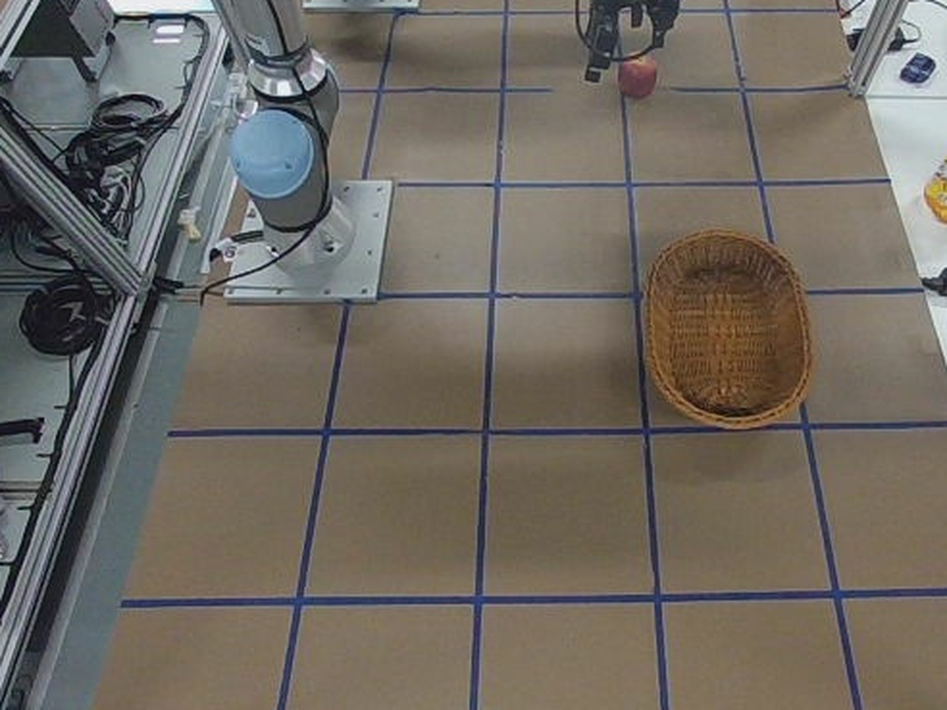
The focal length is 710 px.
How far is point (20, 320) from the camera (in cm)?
189.4
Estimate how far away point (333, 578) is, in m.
0.96
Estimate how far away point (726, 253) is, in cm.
117.6
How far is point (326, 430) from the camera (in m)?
1.07
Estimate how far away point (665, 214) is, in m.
1.26
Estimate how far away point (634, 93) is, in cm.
138.9
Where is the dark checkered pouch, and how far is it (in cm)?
(919, 68), 152.0 cm
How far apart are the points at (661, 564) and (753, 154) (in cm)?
77.7
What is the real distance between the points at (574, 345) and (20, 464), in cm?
148.7
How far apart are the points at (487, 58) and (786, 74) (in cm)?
60.9
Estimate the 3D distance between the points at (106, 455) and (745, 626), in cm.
172.4
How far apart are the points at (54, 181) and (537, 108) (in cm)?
115.8
